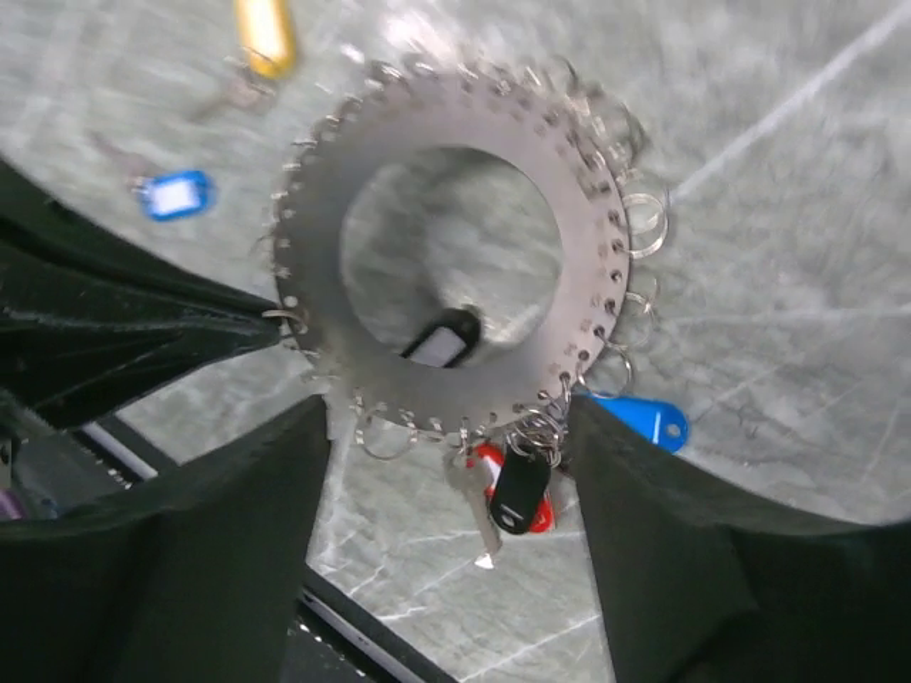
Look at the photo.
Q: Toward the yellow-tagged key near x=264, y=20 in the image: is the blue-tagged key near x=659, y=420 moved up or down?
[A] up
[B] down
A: [A] up
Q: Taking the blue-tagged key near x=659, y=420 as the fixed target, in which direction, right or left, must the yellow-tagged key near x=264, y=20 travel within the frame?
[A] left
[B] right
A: [B] right
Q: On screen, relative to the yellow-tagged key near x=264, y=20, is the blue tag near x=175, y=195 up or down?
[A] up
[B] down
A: [B] down
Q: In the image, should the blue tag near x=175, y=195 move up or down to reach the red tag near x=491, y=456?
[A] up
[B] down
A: [B] down
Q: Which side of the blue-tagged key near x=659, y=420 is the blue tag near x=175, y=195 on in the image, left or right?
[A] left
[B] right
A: [A] left
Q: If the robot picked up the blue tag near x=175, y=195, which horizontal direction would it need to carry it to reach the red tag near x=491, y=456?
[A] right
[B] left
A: [A] right
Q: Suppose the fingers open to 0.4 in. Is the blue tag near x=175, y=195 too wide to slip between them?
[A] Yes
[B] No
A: [A] Yes
